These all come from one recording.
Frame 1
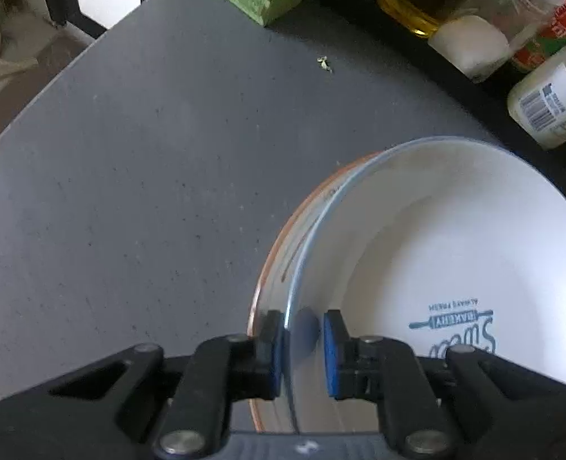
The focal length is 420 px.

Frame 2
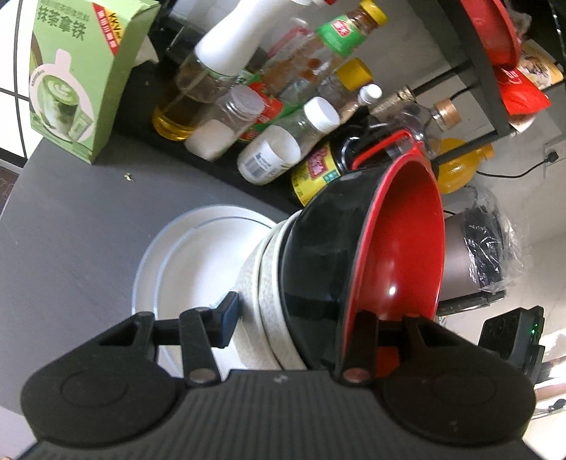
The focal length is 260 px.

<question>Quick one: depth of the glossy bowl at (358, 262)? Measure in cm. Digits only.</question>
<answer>8.3</answer>
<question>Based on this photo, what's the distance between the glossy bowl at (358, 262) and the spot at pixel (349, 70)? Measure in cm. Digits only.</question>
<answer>26.3</answer>
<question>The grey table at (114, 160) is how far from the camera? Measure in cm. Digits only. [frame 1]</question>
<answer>19.9</answer>
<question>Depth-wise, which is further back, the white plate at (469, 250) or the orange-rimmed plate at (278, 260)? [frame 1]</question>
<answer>white plate</answer>
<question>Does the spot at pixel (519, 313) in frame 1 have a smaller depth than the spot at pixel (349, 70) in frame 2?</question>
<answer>yes</answer>
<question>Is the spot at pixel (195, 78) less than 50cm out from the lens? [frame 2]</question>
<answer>yes</answer>
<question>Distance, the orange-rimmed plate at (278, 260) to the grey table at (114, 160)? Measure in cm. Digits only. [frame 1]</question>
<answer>10.4</answer>
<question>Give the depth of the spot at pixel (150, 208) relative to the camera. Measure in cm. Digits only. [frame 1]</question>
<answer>19.8</answer>
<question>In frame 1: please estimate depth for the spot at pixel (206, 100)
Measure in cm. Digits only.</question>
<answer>21.9</answer>
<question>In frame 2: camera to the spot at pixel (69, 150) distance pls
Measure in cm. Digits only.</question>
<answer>19.0</answer>
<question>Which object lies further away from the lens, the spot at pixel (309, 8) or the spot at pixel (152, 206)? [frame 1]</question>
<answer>spot at pixel (309, 8)</answer>
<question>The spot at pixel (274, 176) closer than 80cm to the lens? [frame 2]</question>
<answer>yes</answer>
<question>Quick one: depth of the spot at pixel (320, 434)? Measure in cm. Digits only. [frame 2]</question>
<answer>4.0</answer>
